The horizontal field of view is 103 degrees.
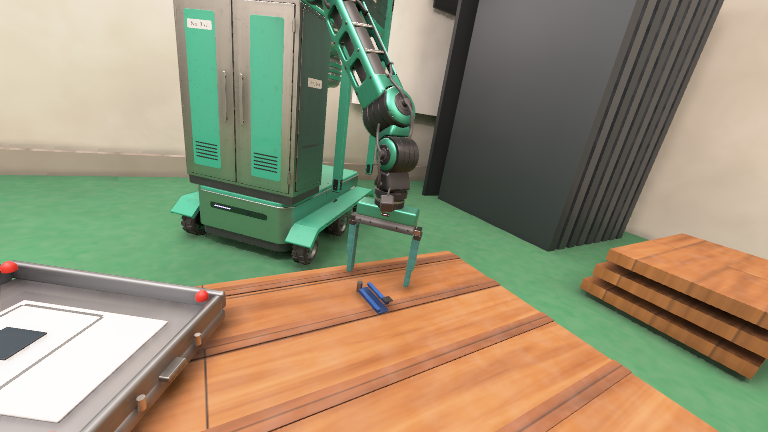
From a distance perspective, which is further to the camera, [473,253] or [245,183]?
[473,253]

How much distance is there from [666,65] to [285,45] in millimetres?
1719

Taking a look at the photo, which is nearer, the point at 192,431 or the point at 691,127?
the point at 192,431

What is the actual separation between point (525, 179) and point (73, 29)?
2274mm

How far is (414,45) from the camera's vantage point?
2.17 metres

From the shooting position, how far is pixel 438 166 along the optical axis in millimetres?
2159

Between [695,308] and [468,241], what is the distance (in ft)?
2.57

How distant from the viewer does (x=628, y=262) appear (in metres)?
1.00

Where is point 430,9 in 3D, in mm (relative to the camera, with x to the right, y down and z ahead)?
(325, -1441, 2130)

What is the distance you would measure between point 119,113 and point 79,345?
169.1 centimetres

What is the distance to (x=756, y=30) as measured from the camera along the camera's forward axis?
153.9 cm

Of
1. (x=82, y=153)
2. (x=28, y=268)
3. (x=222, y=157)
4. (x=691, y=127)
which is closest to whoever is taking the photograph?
(x=28, y=268)

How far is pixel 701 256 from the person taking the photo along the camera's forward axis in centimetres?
111.4

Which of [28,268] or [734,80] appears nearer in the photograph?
[28,268]

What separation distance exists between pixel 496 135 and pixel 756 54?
131.3 centimetres

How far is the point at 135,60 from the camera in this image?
1548mm

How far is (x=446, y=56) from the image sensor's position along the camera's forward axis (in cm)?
232.4

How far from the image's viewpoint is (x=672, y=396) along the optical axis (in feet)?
2.36

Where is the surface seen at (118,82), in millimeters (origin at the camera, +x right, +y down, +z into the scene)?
(-1345, -676, 1546)

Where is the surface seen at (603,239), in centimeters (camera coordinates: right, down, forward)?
(127.1, 13.6, 176.7)

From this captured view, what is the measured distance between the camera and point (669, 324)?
920 mm

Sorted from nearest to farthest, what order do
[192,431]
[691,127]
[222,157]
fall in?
[192,431] → [222,157] → [691,127]

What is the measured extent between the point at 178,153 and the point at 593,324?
214.5 centimetres
